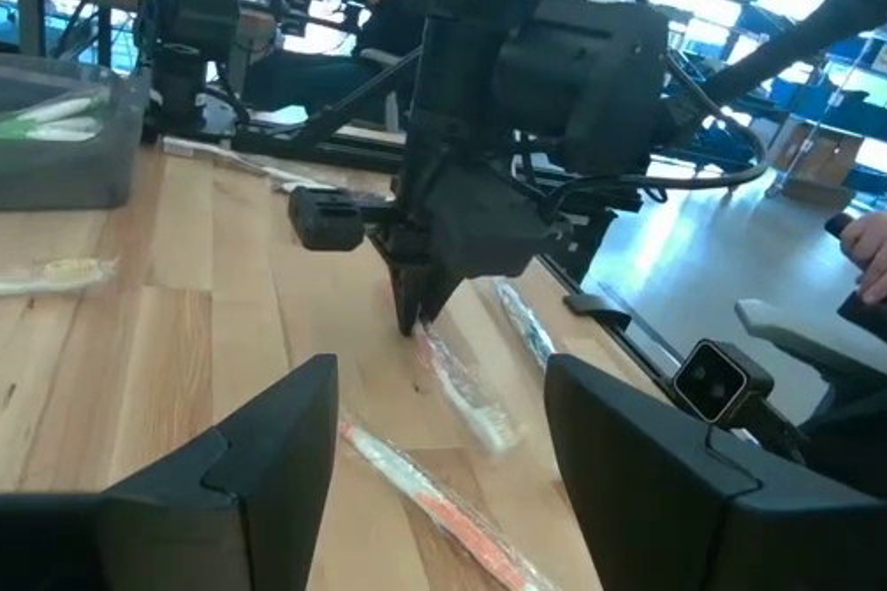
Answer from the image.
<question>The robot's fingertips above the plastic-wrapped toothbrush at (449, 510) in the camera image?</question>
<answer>Yes.</answer>
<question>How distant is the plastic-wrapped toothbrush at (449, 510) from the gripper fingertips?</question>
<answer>Estimated at 7.4 in.</answer>
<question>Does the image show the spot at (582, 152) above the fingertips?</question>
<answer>Yes.</answer>
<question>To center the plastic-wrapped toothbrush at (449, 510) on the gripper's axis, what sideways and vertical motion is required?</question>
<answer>It's 0.5 in to the right and 5.6 in down in the gripper's frame.</answer>
